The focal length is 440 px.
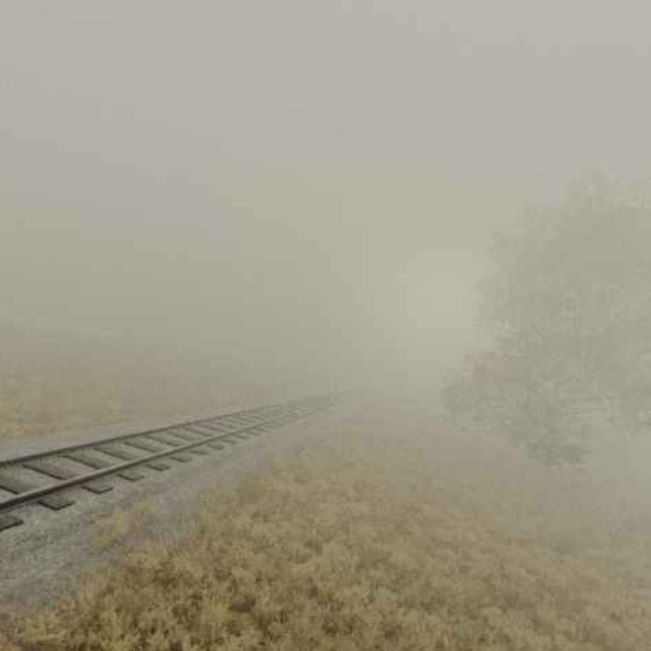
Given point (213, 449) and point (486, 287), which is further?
point (486, 287)

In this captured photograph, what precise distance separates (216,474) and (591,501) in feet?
58.0

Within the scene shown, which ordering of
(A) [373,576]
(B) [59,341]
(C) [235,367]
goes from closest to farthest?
(A) [373,576] < (B) [59,341] < (C) [235,367]

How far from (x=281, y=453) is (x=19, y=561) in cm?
1032

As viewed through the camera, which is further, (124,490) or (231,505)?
(231,505)

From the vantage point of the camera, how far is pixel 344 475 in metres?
15.6

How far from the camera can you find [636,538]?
54.0 feet

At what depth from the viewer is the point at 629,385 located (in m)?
23.5

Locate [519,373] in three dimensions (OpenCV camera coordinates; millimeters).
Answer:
(10484, 2622, 23865)

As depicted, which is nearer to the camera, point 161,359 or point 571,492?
point 571,492

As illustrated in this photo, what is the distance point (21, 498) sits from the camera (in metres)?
7.53

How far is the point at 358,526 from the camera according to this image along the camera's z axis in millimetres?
10866

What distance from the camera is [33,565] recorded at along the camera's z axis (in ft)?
21.0

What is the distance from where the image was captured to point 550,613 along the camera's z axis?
897cm

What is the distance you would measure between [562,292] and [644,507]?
1182 centimetres

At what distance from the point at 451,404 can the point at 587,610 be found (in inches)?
771

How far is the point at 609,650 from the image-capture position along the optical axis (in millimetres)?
8526

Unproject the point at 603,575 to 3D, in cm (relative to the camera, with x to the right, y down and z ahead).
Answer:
(712, 641, 1141)

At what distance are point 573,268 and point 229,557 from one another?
23.0 metres

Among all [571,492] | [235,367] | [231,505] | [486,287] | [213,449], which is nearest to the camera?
[231,505]

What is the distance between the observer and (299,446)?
17299 mm
